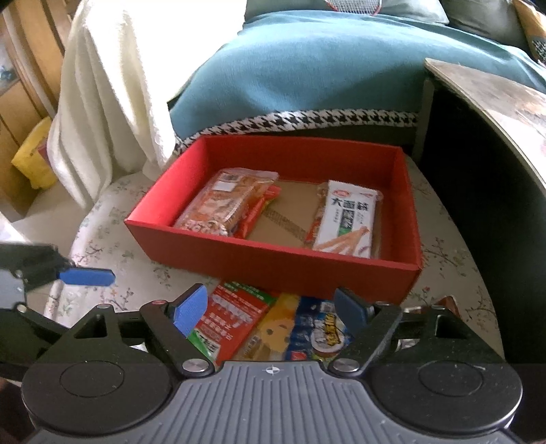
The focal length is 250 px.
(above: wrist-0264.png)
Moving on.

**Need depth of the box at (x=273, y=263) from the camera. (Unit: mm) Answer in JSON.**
{"result_mm": 208}

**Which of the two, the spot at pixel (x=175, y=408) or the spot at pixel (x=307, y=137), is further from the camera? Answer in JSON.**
{"result": "spot at pixel (x=307, y=137)"}

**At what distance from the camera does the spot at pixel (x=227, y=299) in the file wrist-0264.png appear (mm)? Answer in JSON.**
{"result_mm": 244}

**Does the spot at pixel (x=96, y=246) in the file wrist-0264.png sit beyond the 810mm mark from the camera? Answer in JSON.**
{"result": false}

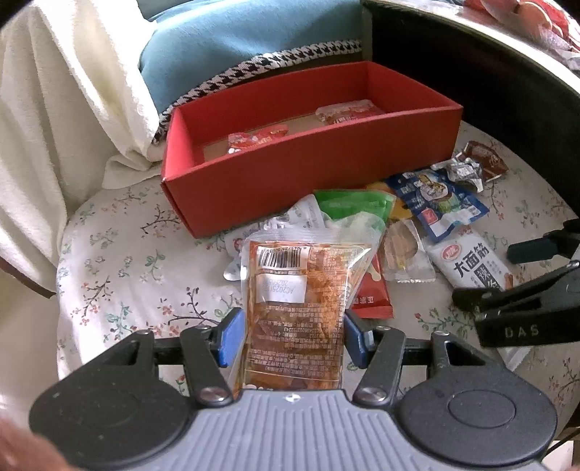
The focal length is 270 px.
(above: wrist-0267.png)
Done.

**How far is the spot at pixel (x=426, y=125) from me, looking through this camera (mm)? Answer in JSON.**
{"result_mm": 208}

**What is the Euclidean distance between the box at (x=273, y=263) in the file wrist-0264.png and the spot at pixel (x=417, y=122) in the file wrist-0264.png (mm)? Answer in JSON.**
{"result_mm": 311}

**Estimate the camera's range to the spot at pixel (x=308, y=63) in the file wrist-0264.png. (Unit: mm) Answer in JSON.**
{"result_mm": 272}

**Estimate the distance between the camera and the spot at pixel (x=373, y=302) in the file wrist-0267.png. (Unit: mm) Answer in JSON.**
{"result_mm": 182}

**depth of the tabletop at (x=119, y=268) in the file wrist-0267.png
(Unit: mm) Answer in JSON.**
{"result_mm": 236}

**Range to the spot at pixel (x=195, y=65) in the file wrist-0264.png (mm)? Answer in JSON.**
{"result_mm": 340}

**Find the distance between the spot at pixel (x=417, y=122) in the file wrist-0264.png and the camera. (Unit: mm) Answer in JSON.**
{"result_mm": 316}

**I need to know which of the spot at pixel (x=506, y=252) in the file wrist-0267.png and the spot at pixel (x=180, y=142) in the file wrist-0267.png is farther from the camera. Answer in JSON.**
{"result": "spot at pixel (x=180, y=142) in the file wrist-0267.png"}

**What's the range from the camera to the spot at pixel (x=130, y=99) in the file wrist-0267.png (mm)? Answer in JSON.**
{"result_mm": 216}

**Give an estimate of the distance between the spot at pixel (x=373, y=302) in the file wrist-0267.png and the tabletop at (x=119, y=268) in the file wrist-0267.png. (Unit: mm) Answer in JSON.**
{"result_mm": 240}

